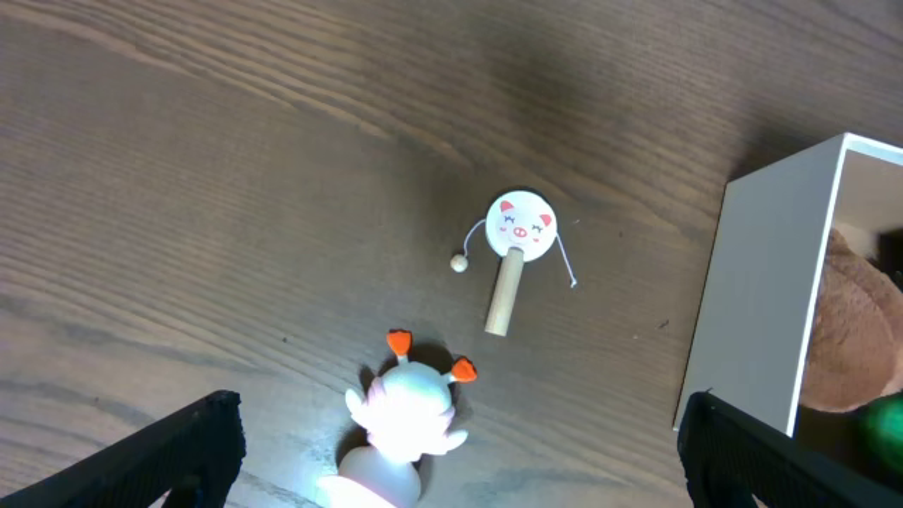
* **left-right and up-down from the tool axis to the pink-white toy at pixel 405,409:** left by 0.029m / down by 0.128m
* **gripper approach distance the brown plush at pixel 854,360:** 0.133m
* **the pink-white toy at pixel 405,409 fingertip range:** 0.185m
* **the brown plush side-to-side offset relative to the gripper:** right by 0.225m
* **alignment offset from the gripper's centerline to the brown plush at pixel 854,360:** right by 0.225m / down by 0.094m
